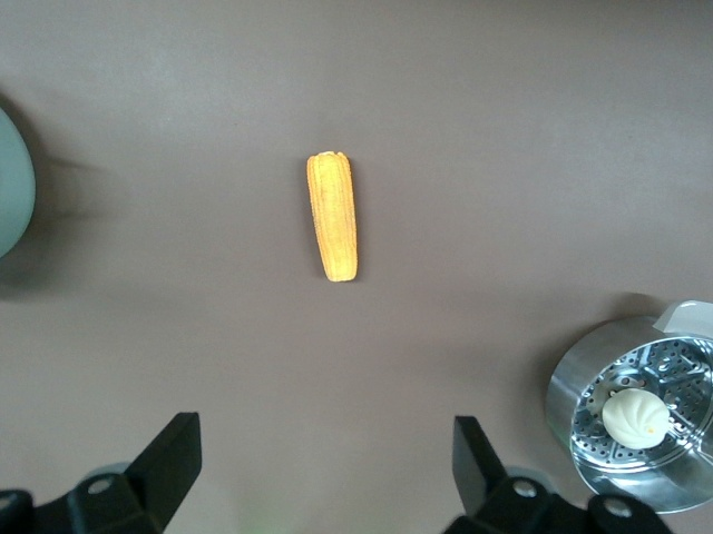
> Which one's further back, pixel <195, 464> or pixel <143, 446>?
Pixel <143, 446>
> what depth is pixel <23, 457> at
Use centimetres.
63.0 cm
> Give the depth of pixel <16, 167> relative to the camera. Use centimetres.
50.6 cm
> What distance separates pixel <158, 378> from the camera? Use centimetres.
59.9 cm
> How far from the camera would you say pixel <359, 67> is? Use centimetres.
50.4 cm
